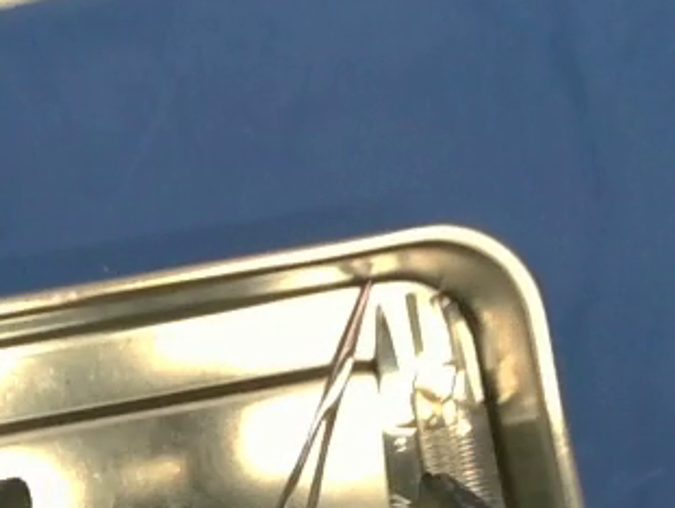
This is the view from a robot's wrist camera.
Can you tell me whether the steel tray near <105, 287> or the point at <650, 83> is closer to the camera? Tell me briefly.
The steel tray near <105, 287> is the nearer one.
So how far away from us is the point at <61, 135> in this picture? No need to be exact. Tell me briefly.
About 28 cm from the camera.
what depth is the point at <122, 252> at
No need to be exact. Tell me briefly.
It's about 27 cm away.
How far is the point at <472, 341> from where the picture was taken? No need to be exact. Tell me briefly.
Estimated at 28 cm.
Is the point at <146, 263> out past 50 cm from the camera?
no
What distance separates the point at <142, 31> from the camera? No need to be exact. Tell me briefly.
29 cm, roughly.
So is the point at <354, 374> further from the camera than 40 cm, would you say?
no
